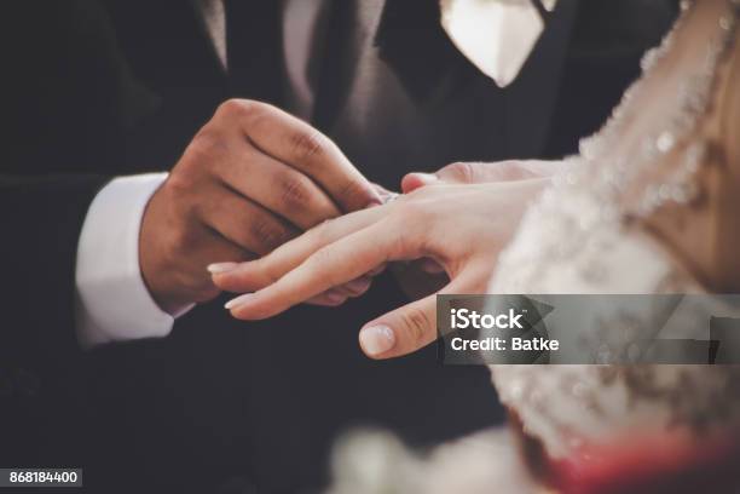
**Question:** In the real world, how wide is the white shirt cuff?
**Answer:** Around 85 mm

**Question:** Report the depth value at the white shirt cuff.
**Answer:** Around 576 mm

